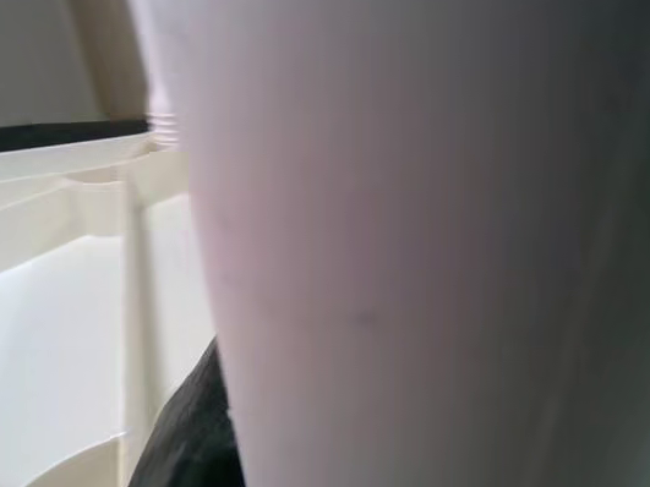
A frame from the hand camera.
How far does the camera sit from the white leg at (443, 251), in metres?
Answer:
Approximately 0.052 m
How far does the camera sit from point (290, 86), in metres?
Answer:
Approximately 0.058 m
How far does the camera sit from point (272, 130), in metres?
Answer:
Approximately 0.063 m
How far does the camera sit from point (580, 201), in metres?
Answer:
Approximately 0.048 m
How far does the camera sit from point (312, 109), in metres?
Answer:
Approximately 0.053 m
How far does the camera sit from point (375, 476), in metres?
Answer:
Approximately 0.062 m
